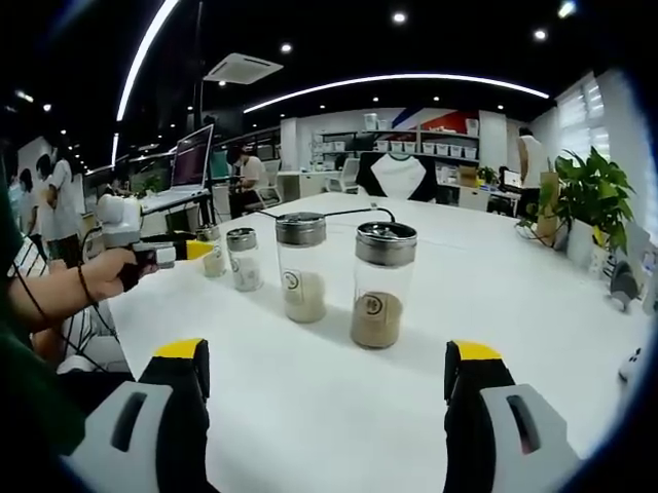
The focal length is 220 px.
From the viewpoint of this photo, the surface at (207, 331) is 22 cm away.
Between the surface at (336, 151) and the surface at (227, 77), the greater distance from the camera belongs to the surface at (336, 151).
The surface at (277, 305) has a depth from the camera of 28 cm.
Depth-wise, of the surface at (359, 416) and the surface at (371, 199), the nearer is the surface at (359, 416).
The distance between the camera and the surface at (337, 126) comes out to 539 cm.
